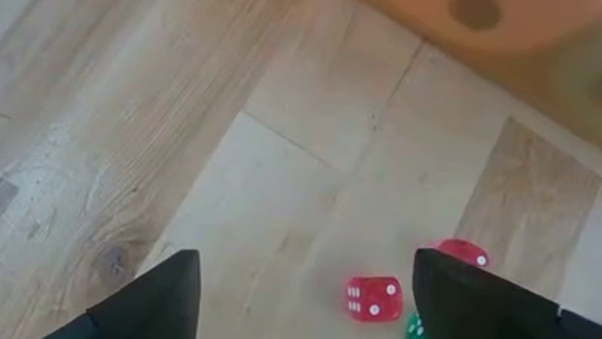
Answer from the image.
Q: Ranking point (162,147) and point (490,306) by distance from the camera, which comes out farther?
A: Probably point (162,147).
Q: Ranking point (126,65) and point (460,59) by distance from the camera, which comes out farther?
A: Probably point (460,59).
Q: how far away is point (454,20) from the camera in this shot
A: 17.2 cm from the camera.
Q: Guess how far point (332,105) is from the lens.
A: Somewhere near 17.6 cm.
